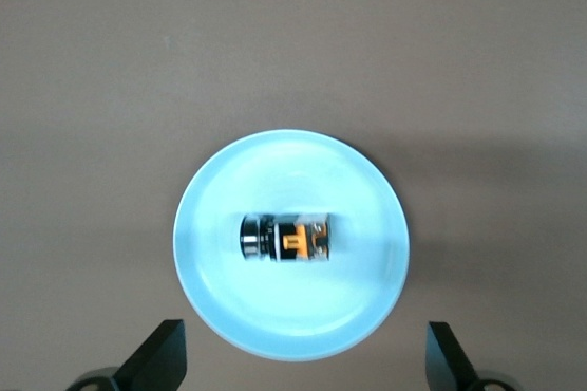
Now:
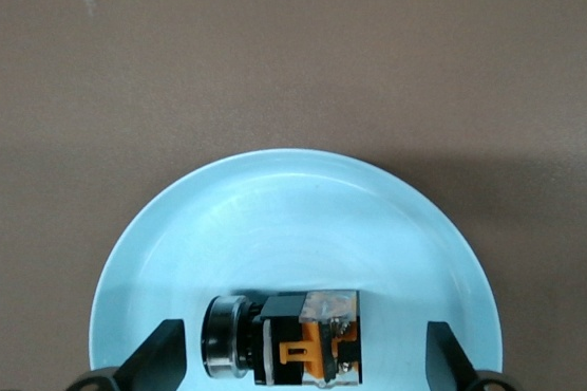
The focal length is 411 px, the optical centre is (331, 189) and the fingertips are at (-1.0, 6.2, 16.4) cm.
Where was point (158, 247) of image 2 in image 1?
[210, 188]
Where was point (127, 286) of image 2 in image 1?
[193, 211]
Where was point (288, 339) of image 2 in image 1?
[288, 234]
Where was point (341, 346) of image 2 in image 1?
[317, 239]
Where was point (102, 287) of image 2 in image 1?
[181, 211]
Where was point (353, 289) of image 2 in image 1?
[325, 212]
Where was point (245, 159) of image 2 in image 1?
[261, 135]
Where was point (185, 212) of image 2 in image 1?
[226, 168]
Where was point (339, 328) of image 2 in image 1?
[316, 229]
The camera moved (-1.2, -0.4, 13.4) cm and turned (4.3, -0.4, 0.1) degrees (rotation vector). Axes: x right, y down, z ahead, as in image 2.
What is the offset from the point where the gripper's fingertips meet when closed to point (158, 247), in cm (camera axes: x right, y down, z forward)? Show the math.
Match in image 1: (210, 188)
Lens distortion: small
With the camera's turn undone = (210, 188) rotated by (-4.3, 0.4, -0.1) degrees = (213, 219)
Shift in x = 213 - 158 = 55 px
Pixels from centre = 213 - 331 = -118 px
Depth = (focal length * move right - pixels from centre * move ahead) / shift = (411 * (-1.2) - (-118) * 13.4) / 55 = (-493.2 - (-1581.2)) / 55 = 1088 / 55 = 19.8 cm
Right of the camera = (x - centre x) * depth / focal length = (158 - 331) * 19.8 / 411 = -8.3 cm
Down from the camera = (y - centre y) * depth / focal length = (247 - 189) * 19.8 / 411 = 2.8 cm
From the fingertips = (right, down, depth) - fingertips = (-8.3, 2.8, 19.8) - (-1.0, 6.2, 16.4) = (-7.3, -3.4, 3.4) cm
Between the fingers? no
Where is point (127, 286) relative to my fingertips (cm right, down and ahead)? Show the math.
Match in image 1: (193, 211)
Lens distortion: small
With the camera's turn undone = (193, 211) rotated by (-4.3, 0.4, -0.1) degrees = (195, 242)
Shift in x = 195 - 127 = 68 px
Pixels from centre = 195 - 331 = -136 px
Depth = (focal length * move right - pixels from centre * move ahead) / shift = (411 * (-1.2) - (-136) * 13.4) / 68 = (-493.2 - (-1822.4)) / 68 = 1329.2 / 68 = 19.5 cm
Right of the camera ~ -9.8 cm
Down from the camera ~ 4.7 cm
From the fingertips = (right, down, depth) - fingertips = (-9.8, 4.7, 19.5) - (-1.0, 6.2, 16.4) = (-8.8, -1.5, 3.1) cm
Between the fingers? no
